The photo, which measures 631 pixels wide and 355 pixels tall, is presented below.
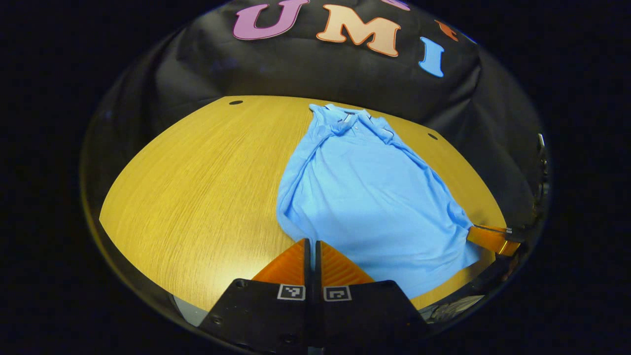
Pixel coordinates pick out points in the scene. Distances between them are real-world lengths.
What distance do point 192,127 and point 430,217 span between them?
1.897 feet

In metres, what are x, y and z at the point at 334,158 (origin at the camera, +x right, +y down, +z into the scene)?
(0.034, -0.043, 0.265)

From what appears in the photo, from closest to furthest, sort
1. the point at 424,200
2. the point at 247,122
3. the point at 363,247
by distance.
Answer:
the point at 363,247 < the point at 424,200 < the point at 247,122

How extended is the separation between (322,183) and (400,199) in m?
0.123

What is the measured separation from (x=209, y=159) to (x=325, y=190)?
21.0 centimetres

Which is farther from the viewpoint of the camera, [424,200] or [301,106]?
[301,106]

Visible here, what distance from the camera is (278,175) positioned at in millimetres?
226

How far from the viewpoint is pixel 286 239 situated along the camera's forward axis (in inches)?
6.21

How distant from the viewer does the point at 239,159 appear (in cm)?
23.8

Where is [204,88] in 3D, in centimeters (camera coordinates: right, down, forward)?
(-49.2, -46.1, 44.8)

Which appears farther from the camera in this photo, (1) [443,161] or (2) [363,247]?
(1) [443,161]

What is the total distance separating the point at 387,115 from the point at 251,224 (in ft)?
2.290

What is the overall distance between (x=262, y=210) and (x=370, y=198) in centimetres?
14.3

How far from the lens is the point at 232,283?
0.201 feet

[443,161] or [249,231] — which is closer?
[249,231]

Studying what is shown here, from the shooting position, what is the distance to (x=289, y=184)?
0.676 feet

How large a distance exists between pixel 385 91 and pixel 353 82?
0.482ft

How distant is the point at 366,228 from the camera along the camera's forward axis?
0.577 ft

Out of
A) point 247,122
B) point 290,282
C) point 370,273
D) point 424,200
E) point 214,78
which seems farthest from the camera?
point 214,78

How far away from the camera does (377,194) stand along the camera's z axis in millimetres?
217

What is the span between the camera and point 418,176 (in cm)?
26.5

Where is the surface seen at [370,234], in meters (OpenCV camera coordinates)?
(0.066, 0.073, 0.169)

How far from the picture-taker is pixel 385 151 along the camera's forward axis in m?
0.312
